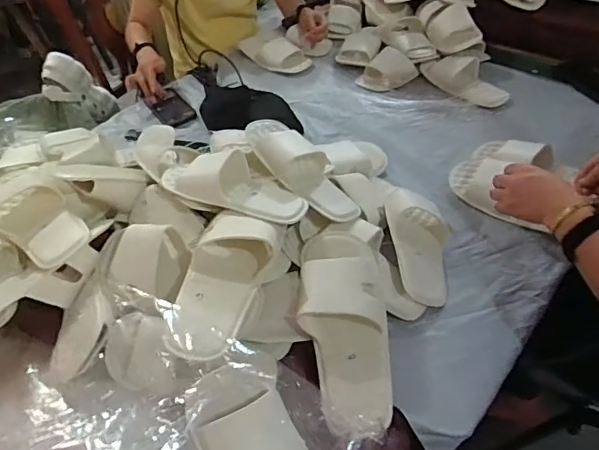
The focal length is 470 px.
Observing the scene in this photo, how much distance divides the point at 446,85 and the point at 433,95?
42 millimetres

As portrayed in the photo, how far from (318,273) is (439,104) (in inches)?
21.54

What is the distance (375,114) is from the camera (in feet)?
3.329

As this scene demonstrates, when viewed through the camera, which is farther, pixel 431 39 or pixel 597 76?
pixel 431 39

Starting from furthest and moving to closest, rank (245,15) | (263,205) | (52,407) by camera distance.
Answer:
(245,15) → (263,205) → (52,407)

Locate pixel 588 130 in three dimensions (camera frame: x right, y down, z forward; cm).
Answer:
(58.9, -19.3, 96.4)

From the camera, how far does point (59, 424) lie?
0.562m

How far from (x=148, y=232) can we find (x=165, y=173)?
0.113 metres

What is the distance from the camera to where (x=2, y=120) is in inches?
45.97

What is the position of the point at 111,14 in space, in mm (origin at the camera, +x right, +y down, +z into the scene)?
(-549, -614, 1381)

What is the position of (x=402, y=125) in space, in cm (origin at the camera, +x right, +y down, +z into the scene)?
(21.2, -20.5, 97.8)

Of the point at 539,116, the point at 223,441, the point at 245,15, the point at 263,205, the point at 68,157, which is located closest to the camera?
the point at 223,441

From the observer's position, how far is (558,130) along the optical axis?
1.030 m

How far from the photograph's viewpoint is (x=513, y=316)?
27.09 inches

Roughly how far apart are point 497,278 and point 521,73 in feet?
1.805

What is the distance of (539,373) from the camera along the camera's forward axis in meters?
0.806

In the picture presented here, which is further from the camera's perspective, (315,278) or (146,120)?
(146,120)

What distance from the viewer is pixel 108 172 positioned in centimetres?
73.0

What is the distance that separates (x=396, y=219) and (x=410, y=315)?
162mm

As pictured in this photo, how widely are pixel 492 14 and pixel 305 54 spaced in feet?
1.583

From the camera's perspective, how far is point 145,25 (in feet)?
3.880

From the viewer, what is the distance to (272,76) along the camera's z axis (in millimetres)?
1125

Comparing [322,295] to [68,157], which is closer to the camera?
[322,295]
